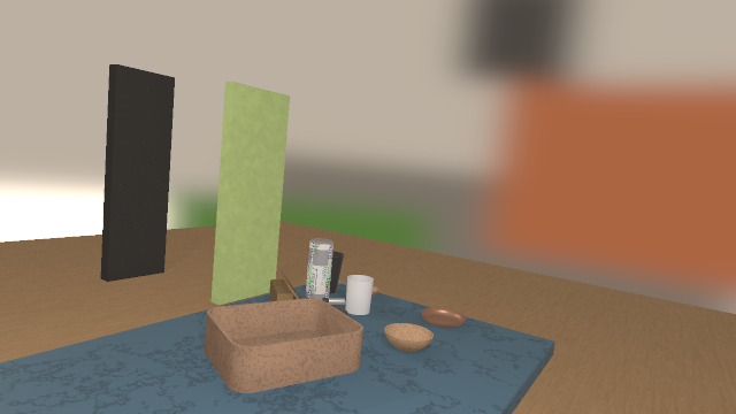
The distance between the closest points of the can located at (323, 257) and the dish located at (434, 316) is 21.3 cm.
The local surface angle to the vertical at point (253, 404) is 90°.
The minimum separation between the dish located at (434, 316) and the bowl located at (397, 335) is 9.2 cm.
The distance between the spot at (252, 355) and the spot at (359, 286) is 37.3 cm.
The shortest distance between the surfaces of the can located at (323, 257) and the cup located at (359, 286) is 5.9 cm.
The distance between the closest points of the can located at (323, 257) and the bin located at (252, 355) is 17.9 cm.
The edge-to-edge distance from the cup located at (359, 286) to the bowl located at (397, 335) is 13.0 cm.
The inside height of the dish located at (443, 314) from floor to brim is 1.2 cm.
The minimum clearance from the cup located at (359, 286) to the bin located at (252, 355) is 13.3 cm.
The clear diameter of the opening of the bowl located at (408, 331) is 8.1 cm.
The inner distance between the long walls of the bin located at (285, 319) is 16.5 cm.
